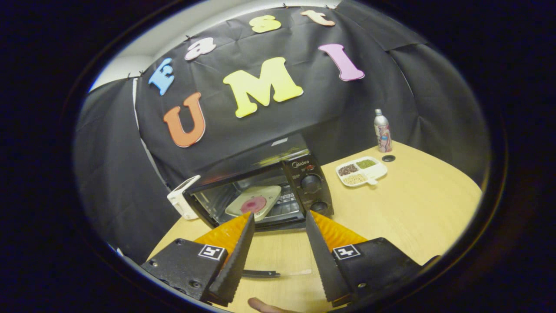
[request] From the viewpoint of this shot, is pixel (282, 63) under 1 m away?
[reply] Yes
[request] If you measured from the camera, would pixel (187, 114) or pixel (224, 233) be closer?
[reply] Pixel (224, 233)
[request] Estimate depth: the plate at pixel (253, 205).
[reply] 0.382 m
[request] Hey, which is nearer the camera, the open oven at pixel (303, 184) or pixel (332, 62)?
[reply] The open oven at pixel (303, 184)
[request] What's the distance to pixel (233, 203) from the camera position?
[reply] 0.415 m
[request] How far apart, point to point, are the open oven at pixel (303, 184) and the plate at pixel (253, 205)?
[reply] 0.204 m
